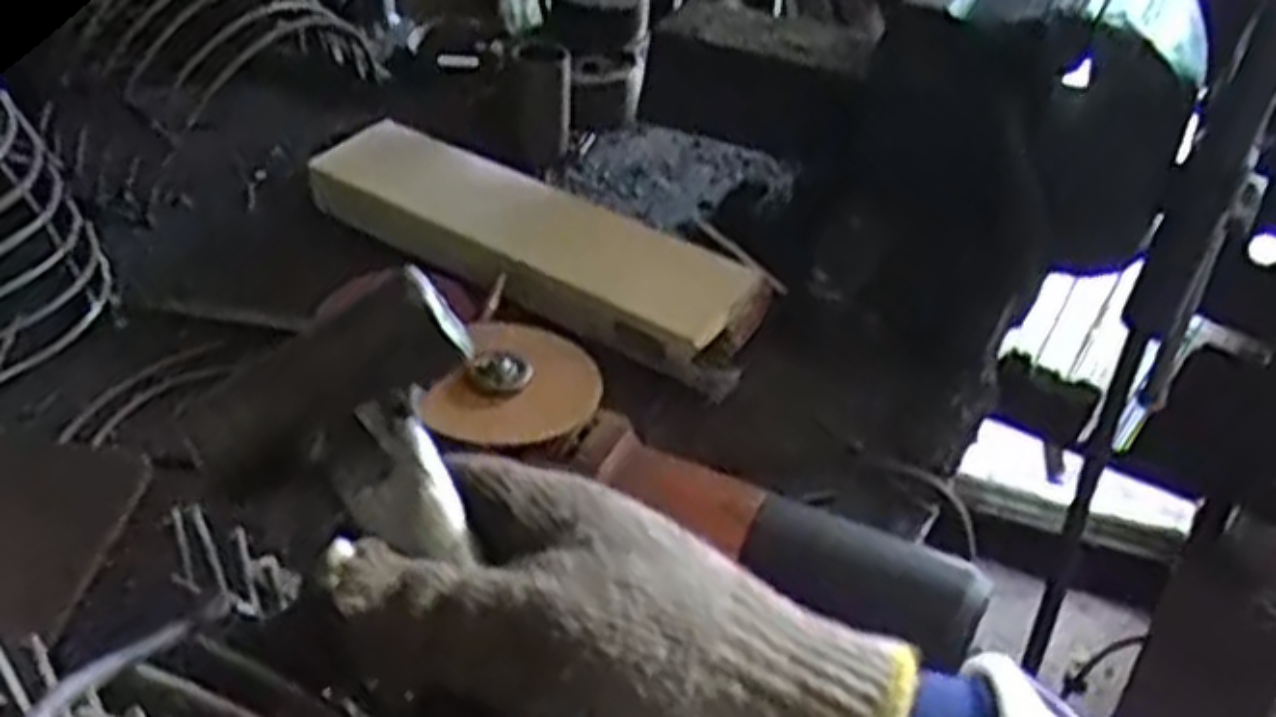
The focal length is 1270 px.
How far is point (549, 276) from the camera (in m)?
0.76
